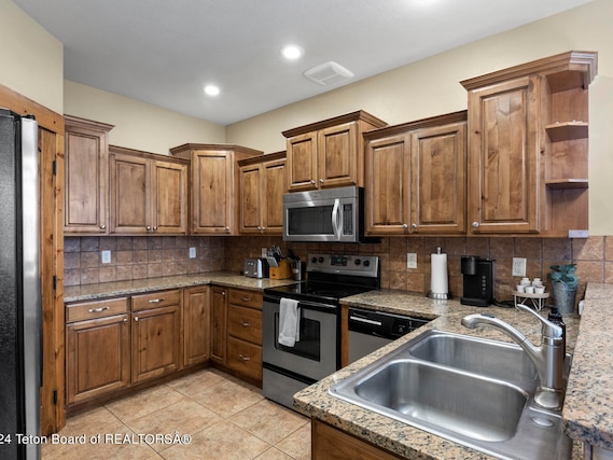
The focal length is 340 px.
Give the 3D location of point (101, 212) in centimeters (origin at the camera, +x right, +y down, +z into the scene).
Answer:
(-175, -15, 298)

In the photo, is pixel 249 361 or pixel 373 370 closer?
pixel 373 370

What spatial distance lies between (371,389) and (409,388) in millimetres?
236

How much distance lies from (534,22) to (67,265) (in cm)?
407

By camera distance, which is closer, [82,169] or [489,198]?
[489,198]

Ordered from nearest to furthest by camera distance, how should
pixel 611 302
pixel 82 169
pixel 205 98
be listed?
1. pixel 611 302
2. pixel 82 169
3. pixel 205 98

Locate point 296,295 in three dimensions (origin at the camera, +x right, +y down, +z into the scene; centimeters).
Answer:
(-7, 51, 267)

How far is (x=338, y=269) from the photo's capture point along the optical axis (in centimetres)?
313

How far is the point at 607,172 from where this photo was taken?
6.49 feet

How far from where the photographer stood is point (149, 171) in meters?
3.38

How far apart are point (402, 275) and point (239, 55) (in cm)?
216

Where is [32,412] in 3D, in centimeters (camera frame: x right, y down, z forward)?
(-86, 58, 110)

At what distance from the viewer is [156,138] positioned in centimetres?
378

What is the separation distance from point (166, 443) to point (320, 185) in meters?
2.15

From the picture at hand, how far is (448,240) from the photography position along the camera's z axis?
8.41 feet

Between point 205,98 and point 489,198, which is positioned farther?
point 205,98

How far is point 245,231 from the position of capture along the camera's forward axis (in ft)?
12.1

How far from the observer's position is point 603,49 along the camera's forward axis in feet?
6.51

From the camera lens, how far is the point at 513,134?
77.0 inches

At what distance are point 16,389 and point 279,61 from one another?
2592 mm

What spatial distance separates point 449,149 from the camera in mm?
2264

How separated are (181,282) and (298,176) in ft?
4.99

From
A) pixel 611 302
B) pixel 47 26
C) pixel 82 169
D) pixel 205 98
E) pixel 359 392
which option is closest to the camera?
pixel 359 392
